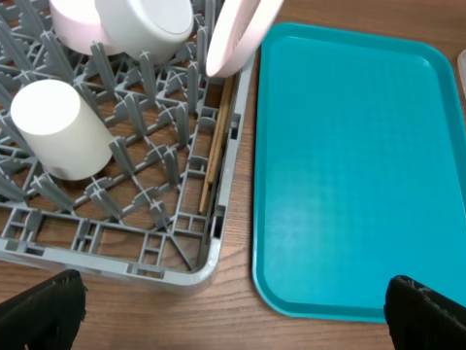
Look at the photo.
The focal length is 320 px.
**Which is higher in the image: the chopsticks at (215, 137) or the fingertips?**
The chopsticks at (215, 137).

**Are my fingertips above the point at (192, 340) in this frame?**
Yes.

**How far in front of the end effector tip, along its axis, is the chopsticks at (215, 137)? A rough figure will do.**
Approx. 29 centimetres.

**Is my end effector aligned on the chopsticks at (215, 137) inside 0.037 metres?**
no

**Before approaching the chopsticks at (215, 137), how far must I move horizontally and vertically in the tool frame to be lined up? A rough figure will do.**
Left 3 centimetres; down 5 centimetres.

